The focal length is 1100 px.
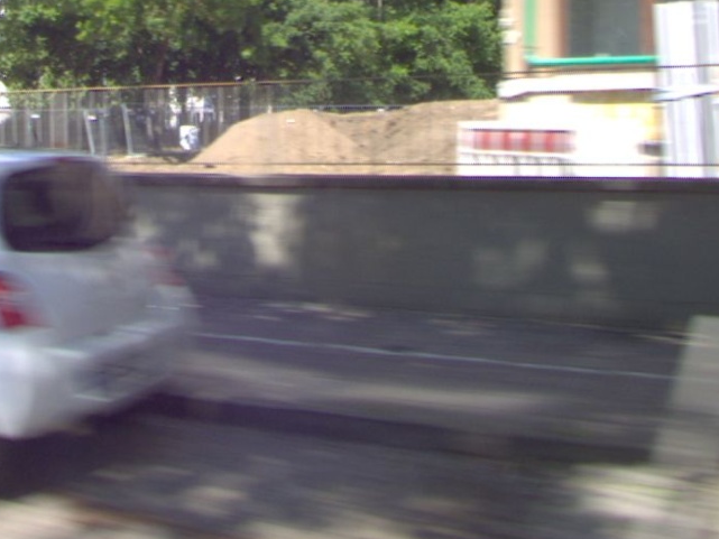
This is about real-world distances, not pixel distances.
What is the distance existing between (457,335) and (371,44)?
56.4m

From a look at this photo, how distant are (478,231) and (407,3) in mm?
61268

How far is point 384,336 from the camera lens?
25.7 feet

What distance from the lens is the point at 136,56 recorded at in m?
52.6

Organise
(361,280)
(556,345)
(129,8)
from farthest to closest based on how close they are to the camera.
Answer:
(129,8) → (361,280) → (556,345)

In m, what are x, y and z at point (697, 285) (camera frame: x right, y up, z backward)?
(2.14, -0.07, -8.04)

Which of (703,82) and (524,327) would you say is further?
(703,82)

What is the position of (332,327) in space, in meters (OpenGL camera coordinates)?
(-0.21, -0.39, -8.03)

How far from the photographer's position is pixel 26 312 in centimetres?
458

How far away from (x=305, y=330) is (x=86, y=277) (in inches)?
126

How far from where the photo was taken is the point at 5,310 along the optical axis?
14.5 ft

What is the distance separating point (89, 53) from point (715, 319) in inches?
1732

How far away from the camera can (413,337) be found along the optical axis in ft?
25.7

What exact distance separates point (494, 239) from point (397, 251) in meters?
0.71

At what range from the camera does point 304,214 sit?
887 cm

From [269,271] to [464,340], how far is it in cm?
191

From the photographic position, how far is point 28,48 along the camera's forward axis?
46.1 m

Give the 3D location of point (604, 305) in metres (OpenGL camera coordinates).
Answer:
(1.61, -0.21, -8.25)

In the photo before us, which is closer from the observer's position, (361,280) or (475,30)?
(361,280)

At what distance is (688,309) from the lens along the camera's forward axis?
26.6 feet

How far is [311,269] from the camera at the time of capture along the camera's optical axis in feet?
29.2

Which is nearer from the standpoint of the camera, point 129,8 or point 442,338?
point 442,338

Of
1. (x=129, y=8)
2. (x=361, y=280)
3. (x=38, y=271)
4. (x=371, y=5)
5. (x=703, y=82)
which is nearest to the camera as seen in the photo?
(x=38, y=271)
